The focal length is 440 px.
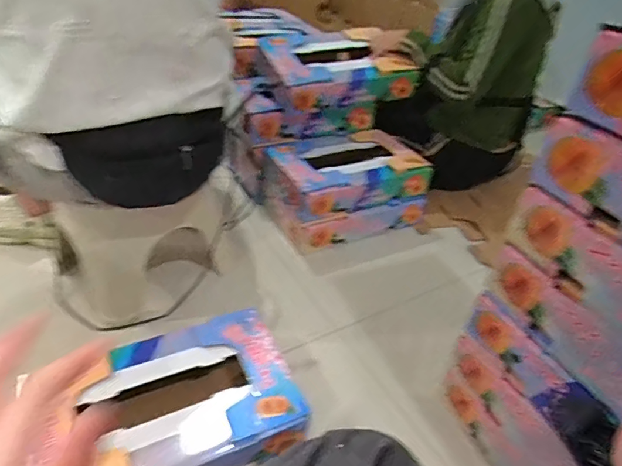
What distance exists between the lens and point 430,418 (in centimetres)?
81.3

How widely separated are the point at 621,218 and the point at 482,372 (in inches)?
13.49

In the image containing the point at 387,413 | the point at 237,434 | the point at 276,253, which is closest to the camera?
the point at 237,434

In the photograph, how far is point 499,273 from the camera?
0.66 m

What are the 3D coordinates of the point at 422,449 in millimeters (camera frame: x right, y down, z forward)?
(196, 380, 779)

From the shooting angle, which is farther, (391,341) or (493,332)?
(391,341)

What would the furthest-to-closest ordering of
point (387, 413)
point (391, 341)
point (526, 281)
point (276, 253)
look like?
point (276, 253)
point (391, 341)
point (387, 413)
point (526, 281)

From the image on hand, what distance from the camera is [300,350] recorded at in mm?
898

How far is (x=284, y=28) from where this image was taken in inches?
63.03

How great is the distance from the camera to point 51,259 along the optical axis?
1.05 meters

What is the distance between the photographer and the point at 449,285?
1.09 metres

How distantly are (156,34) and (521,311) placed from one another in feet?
2.19

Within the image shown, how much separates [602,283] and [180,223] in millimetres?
715

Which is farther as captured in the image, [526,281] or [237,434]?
[237,434]

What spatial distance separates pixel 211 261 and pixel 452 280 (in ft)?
1.98

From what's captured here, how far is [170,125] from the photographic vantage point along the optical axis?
2.350 feet

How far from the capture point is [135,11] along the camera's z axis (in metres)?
0.63

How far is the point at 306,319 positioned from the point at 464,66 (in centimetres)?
88.9

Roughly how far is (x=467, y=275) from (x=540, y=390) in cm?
55.3

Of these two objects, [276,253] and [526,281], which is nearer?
[526,281]

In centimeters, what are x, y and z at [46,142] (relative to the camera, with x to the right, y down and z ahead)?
(-40.3, -13.8, 67.7)

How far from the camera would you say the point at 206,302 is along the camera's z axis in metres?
1.00

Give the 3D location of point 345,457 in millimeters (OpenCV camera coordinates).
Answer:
(40, 261, 516)
